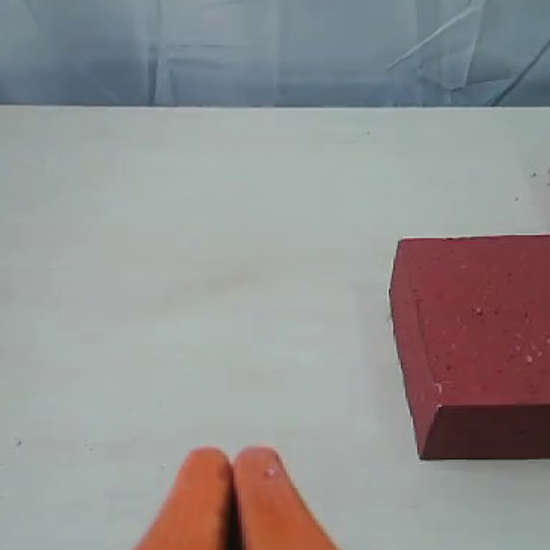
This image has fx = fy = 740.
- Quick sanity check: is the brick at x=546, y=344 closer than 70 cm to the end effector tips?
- Yes.
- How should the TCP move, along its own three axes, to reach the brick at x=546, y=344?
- 15.9 cm right; 7.5 cm down; 24.2 cm forward.
